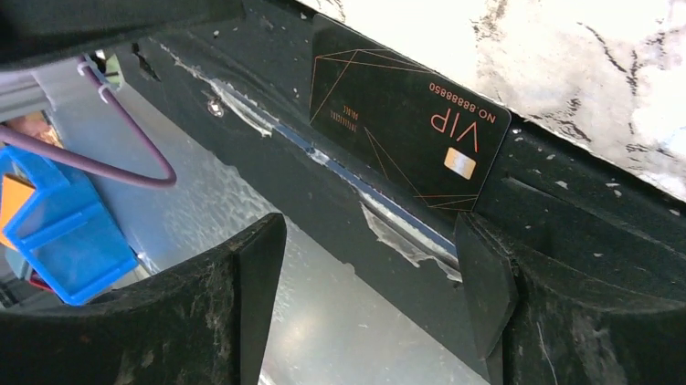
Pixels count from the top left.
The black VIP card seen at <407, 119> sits 1.6 inches from the gripper's fingertips.
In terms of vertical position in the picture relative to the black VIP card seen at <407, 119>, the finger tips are further down.
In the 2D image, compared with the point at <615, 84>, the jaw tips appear lower.
